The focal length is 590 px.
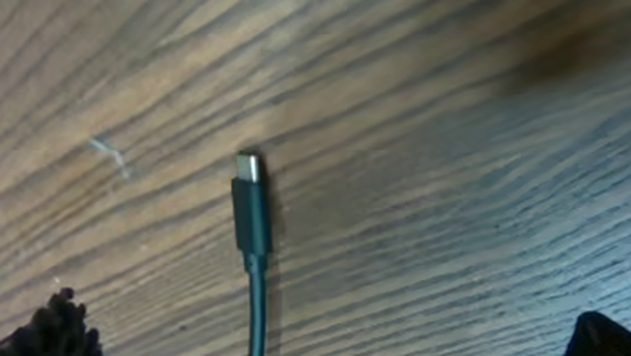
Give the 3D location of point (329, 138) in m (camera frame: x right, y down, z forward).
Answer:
(0.004, -0.011, 0.153)

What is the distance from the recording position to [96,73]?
16.9cm

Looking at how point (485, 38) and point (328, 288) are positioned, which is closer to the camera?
point (485, 38)

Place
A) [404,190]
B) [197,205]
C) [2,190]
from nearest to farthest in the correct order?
[404,190], [197,205], [2,190]

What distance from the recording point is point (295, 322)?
0.18 m

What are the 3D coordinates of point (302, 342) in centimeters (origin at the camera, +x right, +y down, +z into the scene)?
(-0.3, 4.9, 18.3)

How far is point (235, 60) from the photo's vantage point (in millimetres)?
153

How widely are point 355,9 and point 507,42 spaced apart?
0.04m

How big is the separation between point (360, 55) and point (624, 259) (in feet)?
0.27

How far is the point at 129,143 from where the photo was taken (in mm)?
175

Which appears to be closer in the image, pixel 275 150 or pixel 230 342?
pixel 275 150

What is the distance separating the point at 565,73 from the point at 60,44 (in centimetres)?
13.6

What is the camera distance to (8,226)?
20.4cm

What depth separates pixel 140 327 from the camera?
203 millimetres

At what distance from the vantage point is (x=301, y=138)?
0.16 metres

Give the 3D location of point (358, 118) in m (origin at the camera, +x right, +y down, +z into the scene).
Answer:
(0.011, -0.015, 0.149)

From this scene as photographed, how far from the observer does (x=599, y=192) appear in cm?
13.7

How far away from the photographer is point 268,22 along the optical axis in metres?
0.15

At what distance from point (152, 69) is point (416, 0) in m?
0.07

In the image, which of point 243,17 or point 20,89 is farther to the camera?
point 20,89

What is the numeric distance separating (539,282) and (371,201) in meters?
0.05

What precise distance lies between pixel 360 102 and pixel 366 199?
27 mm

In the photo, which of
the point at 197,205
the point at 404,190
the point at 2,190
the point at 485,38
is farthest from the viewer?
the point at 2,190
